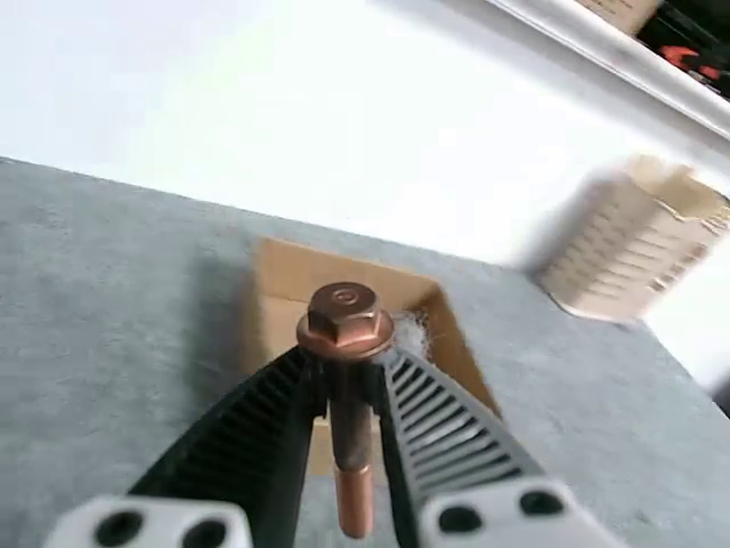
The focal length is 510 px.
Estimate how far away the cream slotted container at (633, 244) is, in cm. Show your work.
Real size ~ 20.6 cm
Edges: (560, 306), (696, 179)
Size in pixels = sqrt((696 - 560)**2 + (306 - 179)**2) = 186 px
Depth = focal length * real size / size in pixels = 510 * 20.6 / 186 = 56.5 cm
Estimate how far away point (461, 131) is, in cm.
48.0
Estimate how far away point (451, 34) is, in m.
0.415
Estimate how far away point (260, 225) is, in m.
0.463
